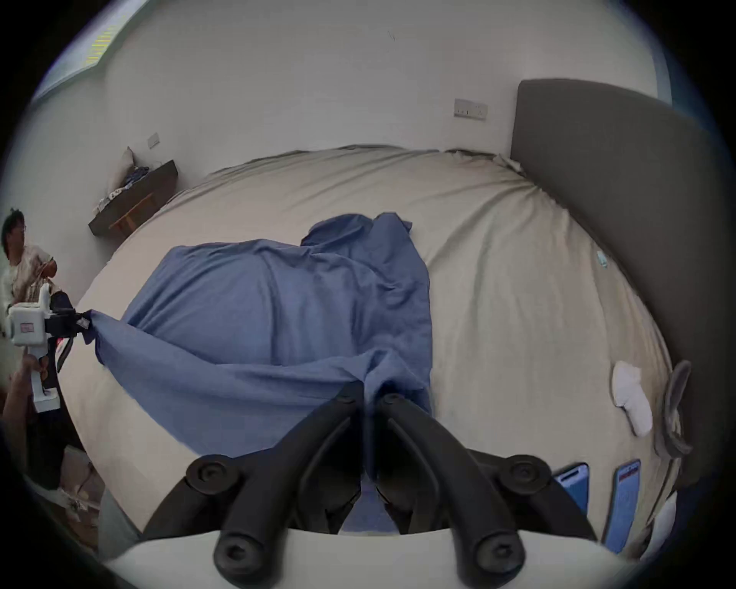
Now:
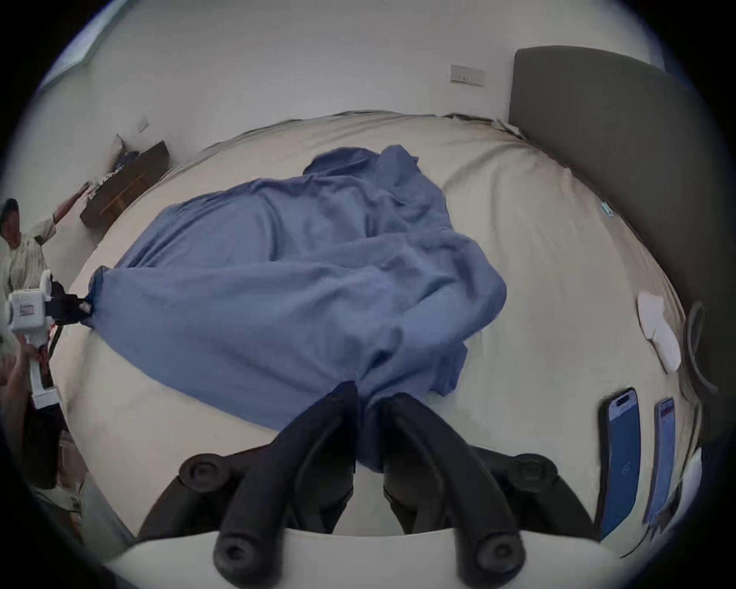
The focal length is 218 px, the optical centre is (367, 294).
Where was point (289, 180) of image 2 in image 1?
[289, 249]
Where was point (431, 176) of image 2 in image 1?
[420, 249]
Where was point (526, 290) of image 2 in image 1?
[487, 380]
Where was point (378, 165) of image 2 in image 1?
[372, 235]
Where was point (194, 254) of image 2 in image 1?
[204, 316]
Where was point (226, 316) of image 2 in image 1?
[239, 391]
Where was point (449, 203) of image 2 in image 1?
[433, 287]
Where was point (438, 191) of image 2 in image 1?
[424, 271]
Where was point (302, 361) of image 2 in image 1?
hidden
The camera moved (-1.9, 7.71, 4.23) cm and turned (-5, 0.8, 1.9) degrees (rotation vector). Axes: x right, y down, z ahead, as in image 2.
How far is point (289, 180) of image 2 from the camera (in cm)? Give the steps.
Match in image 1: (289, 249)
Lens distortion: too large to triangulate
Depth ≈ 29.9 cm
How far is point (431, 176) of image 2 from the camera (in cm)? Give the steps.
Match in image 1: (420, 249)
Lens distortion: too large to triangulate
Depth ≈ 31.4 cm
